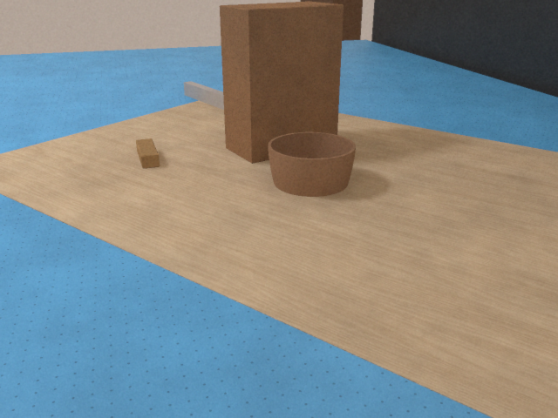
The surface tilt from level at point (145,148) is 1°.
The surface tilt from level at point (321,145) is 84°.
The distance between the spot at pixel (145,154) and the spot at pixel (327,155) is 18.5 cm.
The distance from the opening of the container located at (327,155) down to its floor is 3.5 cm.
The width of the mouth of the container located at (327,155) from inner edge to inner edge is 7.6 cm.
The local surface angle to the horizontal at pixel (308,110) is 90°.
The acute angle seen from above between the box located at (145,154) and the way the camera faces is 19°.
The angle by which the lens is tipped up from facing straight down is 65°.
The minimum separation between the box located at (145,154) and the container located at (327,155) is 11.9 cm.
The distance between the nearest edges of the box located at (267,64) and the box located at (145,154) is 7.9 cm.
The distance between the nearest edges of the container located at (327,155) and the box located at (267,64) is 3.3 cm.
